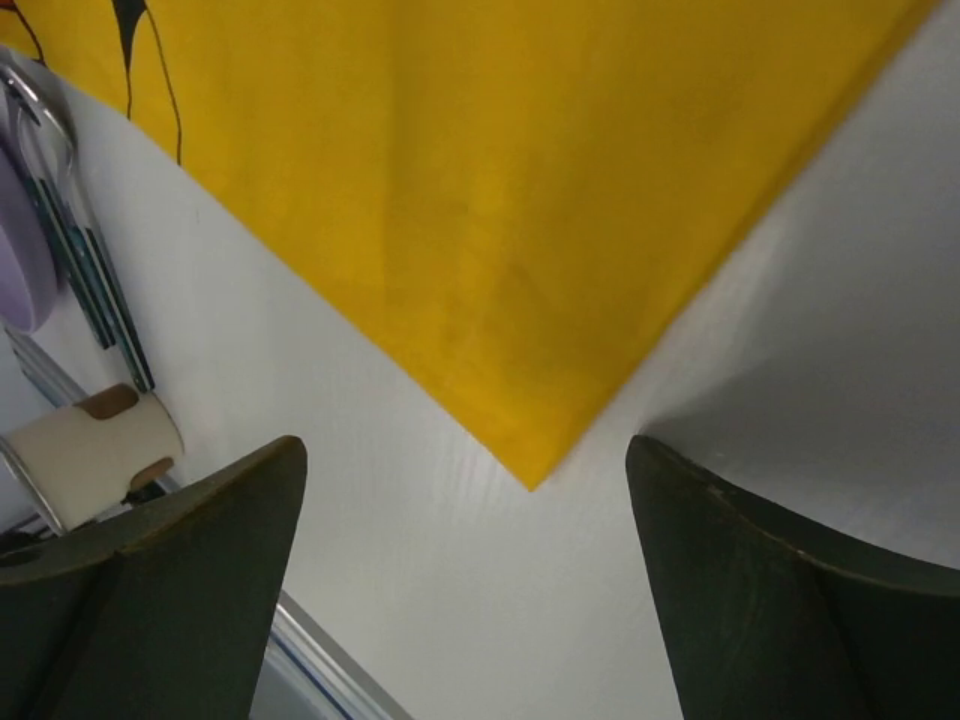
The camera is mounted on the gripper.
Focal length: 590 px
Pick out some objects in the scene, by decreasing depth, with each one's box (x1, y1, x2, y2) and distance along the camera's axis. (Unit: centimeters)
1. purple bowl: [0, 147, 57, 334]; 36.3 cm
2. yellow cloth: [0, 0, 934, 488]; 13.4 cm

